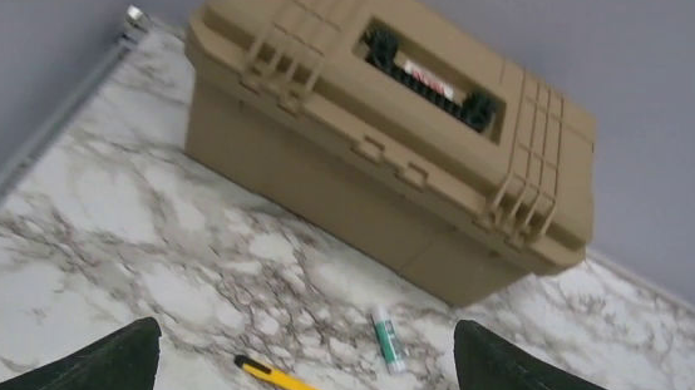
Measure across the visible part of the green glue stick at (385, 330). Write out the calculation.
Physical size ≈ 8.0 cm
Edge pixels: (377, 306), (399, 371)
Size in pixels = sqrt((399 - 377)^2 + (371 - 306)^2) = 69 px
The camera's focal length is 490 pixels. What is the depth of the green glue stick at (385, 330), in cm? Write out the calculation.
Depth = focal length * physical size / size in pixels = 490 * 8.0 / 69 = 56.8 cm
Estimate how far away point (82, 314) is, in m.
0.47
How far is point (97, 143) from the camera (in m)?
0.56
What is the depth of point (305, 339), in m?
0.55
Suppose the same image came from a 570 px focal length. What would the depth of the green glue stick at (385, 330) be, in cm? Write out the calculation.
Depth = focal length * physical size / size in pixels = 570 * 8.0 / 69 = 66.1 cm
